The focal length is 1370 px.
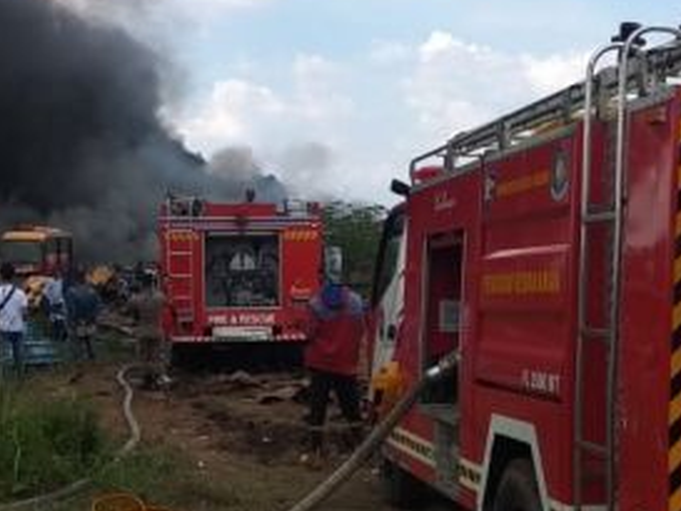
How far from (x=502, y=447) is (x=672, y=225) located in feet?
6.54

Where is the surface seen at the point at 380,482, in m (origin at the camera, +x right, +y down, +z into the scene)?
(0.30, 1.69, 10.24)

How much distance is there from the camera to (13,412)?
31.3 ft

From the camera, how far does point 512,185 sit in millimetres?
6183

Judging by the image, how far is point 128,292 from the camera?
29.7 metres

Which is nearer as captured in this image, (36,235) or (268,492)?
(268,492)

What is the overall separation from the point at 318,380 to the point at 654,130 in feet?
23.6

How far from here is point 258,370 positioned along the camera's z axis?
20.5 metres

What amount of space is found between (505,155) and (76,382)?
1258cm

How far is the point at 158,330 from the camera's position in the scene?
18.7 meters

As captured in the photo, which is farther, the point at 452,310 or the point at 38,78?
the point at 38,78

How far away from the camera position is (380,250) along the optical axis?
32.8 feet

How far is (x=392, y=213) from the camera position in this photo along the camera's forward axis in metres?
9.56

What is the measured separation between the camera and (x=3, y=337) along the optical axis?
57.5ft

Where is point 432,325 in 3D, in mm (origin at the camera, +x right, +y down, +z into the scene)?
(534, 403, 7911)

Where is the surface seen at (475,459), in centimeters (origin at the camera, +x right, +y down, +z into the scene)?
(65, 98, 656)

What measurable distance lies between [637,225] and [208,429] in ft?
31.6

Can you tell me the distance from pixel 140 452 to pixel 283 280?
29.9 feet

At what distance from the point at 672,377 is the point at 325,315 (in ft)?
22.6

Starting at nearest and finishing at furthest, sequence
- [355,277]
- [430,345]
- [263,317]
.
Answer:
[430,345]
[263,317]
[355,277]

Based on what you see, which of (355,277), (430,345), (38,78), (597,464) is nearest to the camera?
(597,464)

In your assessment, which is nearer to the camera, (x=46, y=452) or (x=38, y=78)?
(x=46, y=452)

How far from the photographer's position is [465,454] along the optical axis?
267 inches
